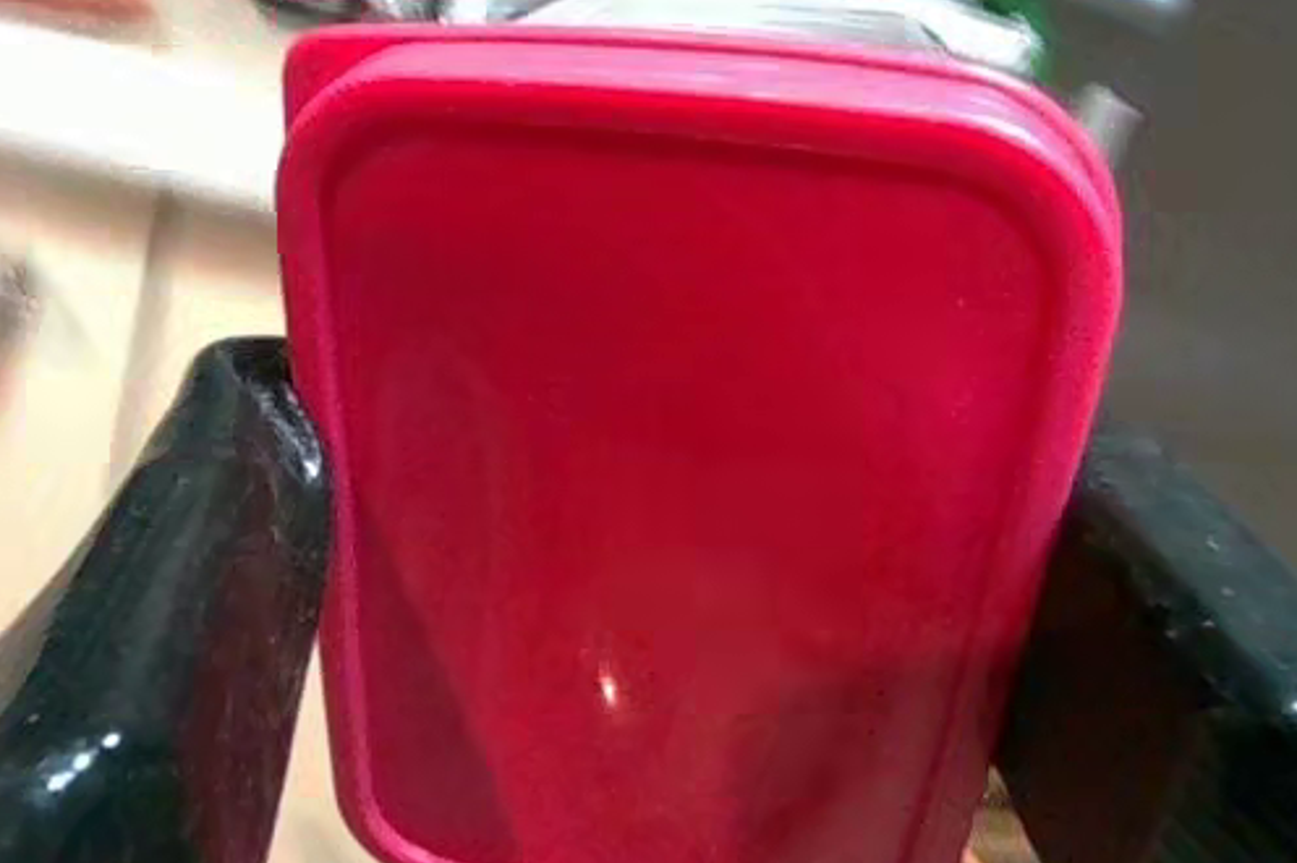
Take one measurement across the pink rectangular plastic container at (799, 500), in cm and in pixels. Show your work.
True size ≈ 5.4 cm
Edge pixels: (336, 481), (1057, 512)
Apparent size = √((1057 − 336)² + (512 − 481)²) = 722 px
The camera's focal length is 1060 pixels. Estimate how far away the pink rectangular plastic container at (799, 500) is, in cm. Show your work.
Depth = focal length × true size / apparent size = 1060 × 5.4 / 722 = 7.9 cm
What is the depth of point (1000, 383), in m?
0.07
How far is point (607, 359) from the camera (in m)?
0.08
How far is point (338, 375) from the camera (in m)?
0.08
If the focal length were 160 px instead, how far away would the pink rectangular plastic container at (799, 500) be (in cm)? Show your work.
Depth = focal length × true size / apparent size = 160 × 5.4 / 722 = 1.2 cm
